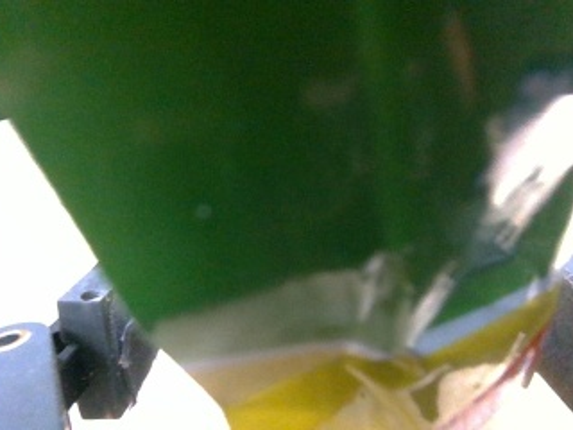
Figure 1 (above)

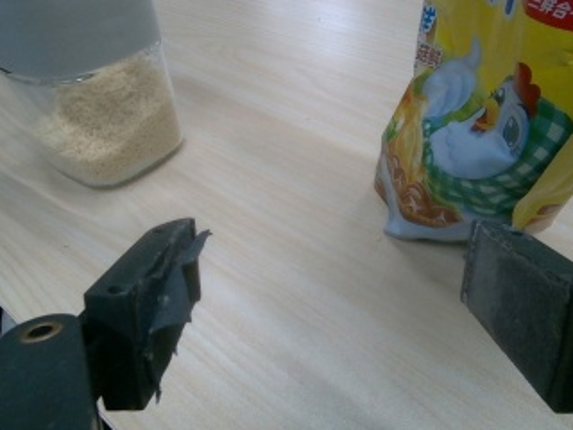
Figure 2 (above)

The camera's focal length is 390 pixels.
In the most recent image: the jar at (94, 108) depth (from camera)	7.7 inches.
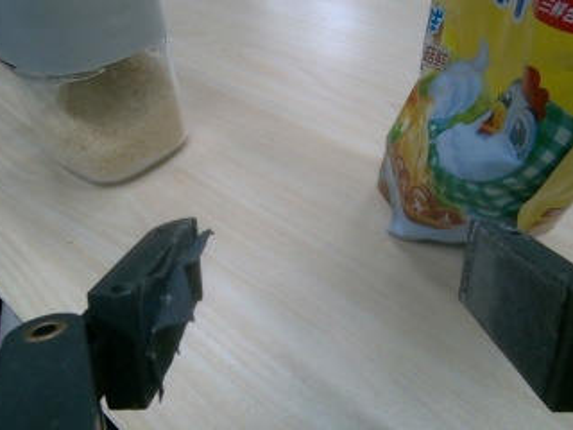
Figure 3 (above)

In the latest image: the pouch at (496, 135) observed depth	5.3 inches.
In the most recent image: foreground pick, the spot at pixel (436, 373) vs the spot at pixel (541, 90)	The spot at pixel (541, 90).
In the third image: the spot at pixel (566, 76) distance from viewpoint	4.1 inches.
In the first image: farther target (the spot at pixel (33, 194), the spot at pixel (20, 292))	The spot at pixel (33, 194).
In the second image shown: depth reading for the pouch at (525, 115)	4.7 inches.
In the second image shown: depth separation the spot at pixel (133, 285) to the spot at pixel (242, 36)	12.4 inches.
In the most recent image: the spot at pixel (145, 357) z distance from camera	2.6 inches.
